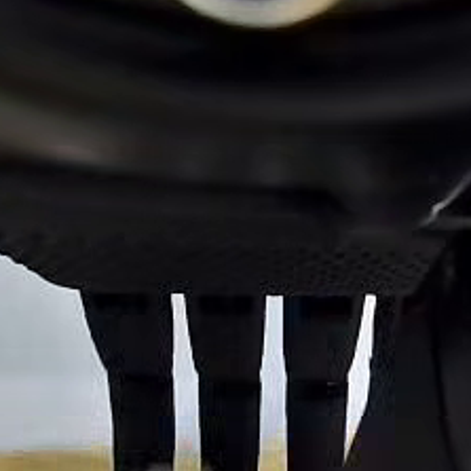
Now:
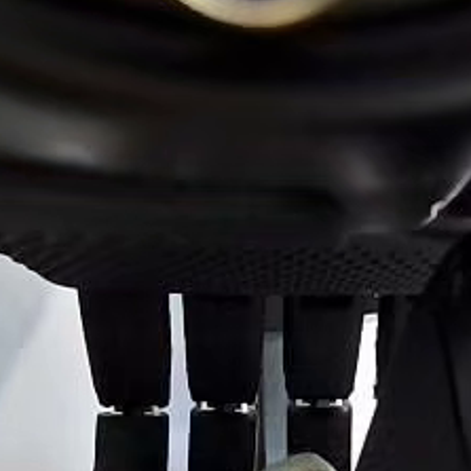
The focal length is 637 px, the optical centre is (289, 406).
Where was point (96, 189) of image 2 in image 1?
on the gripper
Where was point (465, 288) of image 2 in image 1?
on the gripper
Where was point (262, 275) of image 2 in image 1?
on the gripper
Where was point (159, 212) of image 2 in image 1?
on the gripper
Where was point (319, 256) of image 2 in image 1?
on the gripper
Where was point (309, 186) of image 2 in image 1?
on the gripper
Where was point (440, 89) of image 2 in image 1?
on the gripper
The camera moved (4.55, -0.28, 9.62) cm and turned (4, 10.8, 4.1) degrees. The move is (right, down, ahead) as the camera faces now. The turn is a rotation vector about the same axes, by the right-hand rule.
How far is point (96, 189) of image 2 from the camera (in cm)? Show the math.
Match in image 1: it moves with the camera, so can't triangulate
Estimated depth ~ 6.1 cm
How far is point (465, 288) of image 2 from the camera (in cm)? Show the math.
Match in image 1: it moves with the camera, so can't triangulate
Estimated depth ~ 6.1 cm
